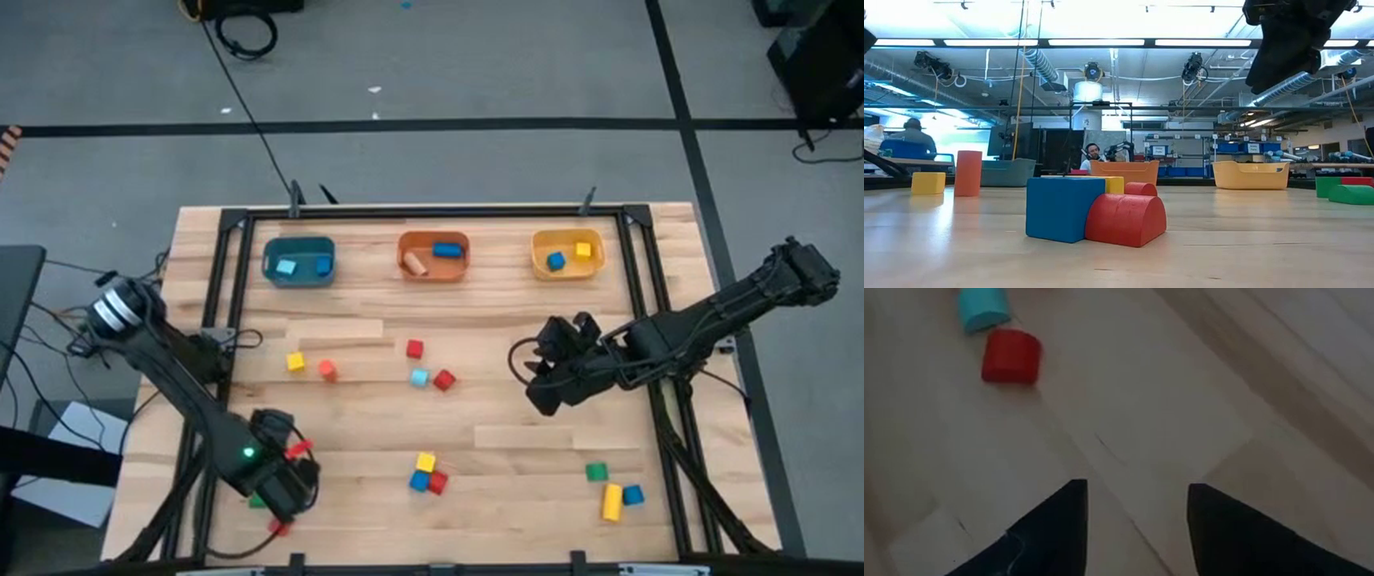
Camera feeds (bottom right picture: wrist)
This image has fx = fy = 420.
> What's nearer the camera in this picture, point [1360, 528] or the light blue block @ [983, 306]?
point [1360, 528]
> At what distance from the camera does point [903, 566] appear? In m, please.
approximately 0.253 metres
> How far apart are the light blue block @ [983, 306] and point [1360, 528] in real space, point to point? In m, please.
approximately 0.276 metres
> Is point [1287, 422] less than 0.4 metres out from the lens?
yes
